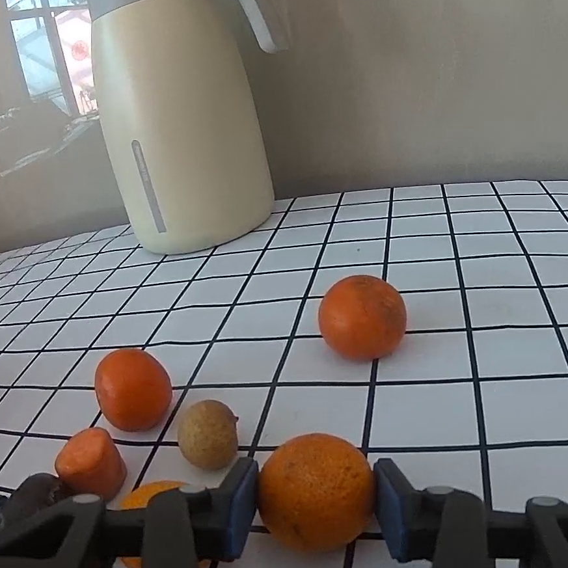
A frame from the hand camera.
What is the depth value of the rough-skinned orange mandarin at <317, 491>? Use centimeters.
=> Depth: 12.3 cm.
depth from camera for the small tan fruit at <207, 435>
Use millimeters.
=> Roughly 181 mm.
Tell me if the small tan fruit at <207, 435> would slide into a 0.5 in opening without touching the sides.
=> nope
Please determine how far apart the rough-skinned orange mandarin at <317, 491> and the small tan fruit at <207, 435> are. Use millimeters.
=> It's about 71 mm.
